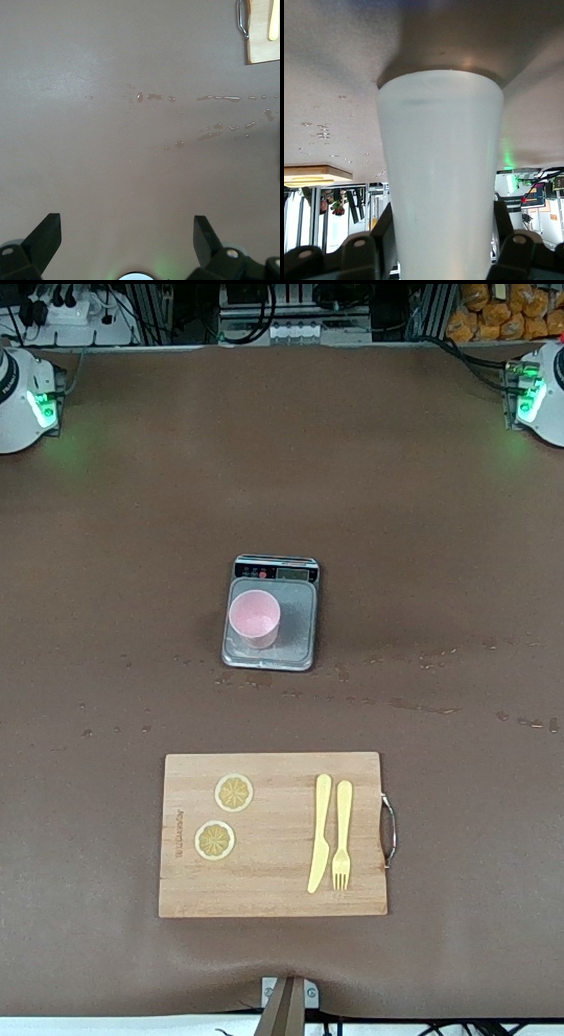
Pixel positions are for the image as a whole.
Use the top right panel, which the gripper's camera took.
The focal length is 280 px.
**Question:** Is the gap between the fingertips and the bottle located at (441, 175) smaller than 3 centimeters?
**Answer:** No

